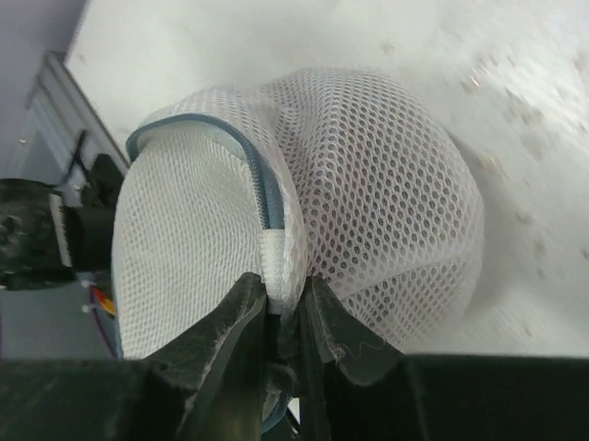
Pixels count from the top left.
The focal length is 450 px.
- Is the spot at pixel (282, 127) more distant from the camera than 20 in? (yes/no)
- No.
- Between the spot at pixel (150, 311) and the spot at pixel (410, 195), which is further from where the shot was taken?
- The spot at pixel (150, 311).
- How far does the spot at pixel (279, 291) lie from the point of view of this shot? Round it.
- Approx. 5 in.
